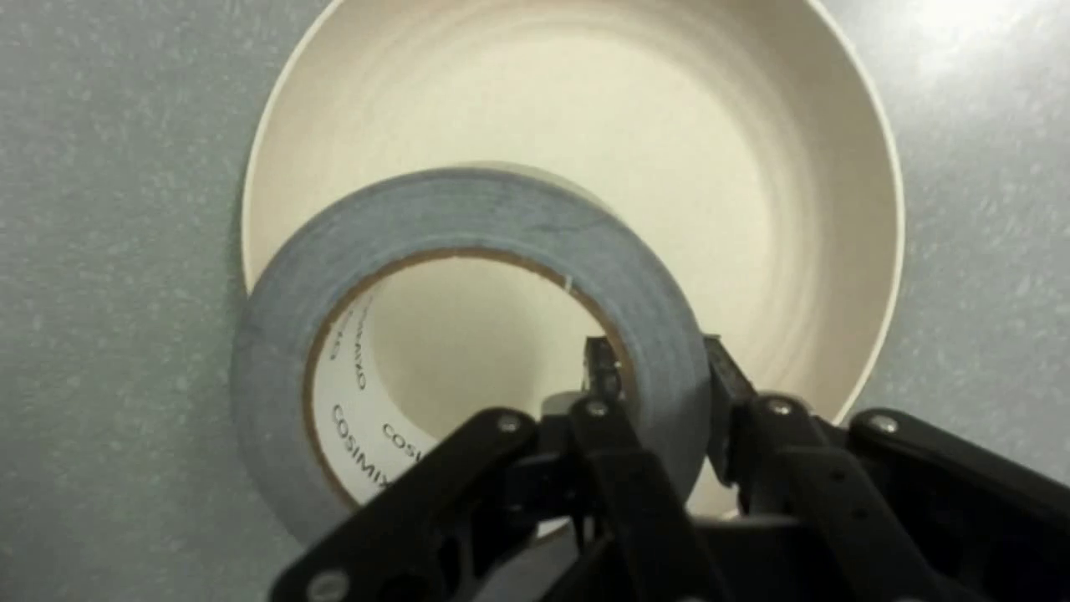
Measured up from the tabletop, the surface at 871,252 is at 2.7 cm.
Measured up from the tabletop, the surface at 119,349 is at 0.0 cm.
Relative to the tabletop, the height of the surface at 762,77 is 1.5 cm.
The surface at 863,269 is 2.5 cm above the tabletop.
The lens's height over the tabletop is 26.8 cm.
